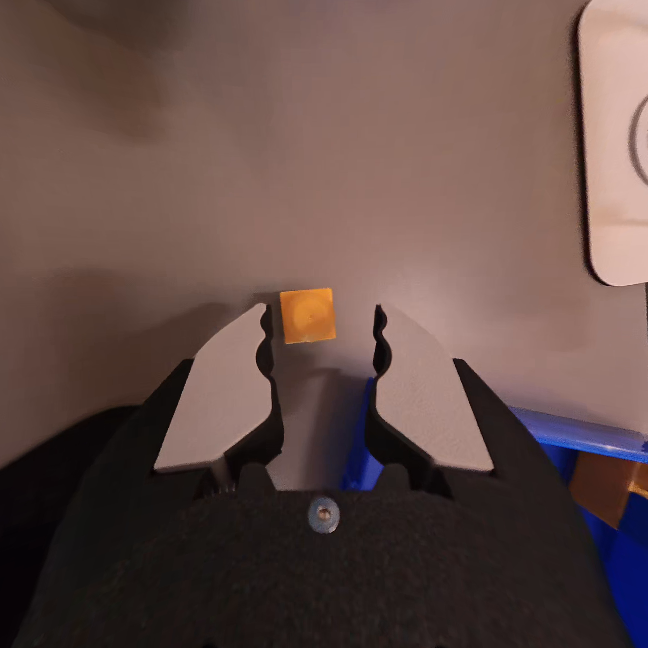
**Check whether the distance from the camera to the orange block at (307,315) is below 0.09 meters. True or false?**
false

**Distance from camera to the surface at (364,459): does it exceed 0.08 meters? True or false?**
true

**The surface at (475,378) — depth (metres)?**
0.084 meters

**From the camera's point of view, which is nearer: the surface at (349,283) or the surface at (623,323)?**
the surface at (349,283)

